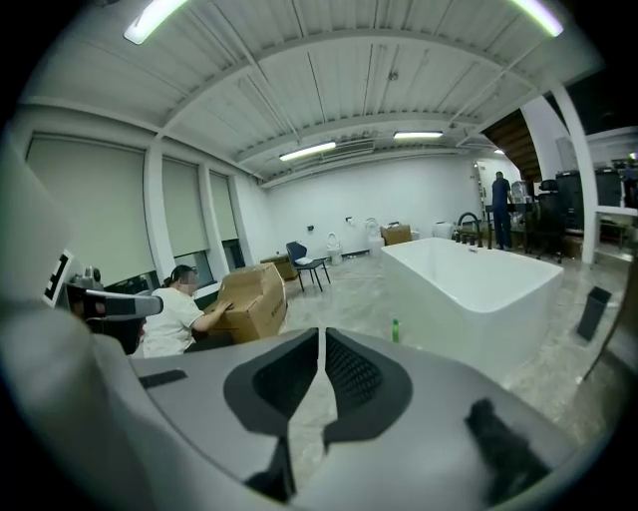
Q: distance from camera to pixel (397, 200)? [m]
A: It's about 4.0 meters away.
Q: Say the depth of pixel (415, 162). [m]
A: Looks like 3.7 meters.
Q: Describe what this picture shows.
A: A wide fisheye view from above a gripper shows a white room with a large white bathtub, a person beside a cardboard box on the left, and another person standing in the background.
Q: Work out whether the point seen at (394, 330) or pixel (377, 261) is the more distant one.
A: I'd go with pixel (377, 261).
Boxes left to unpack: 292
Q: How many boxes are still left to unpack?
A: 292 boxes
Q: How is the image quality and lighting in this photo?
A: The room is lit by bright ceiling lights, and the picture is a bit soft with fisheye distortion and dark corners.
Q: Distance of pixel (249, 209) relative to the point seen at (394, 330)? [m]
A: It comes to 3.7 meters.
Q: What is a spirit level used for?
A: It is used to check whether a surface is perfectly horizontal or vertical.
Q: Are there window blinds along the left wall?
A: Yes, there are.
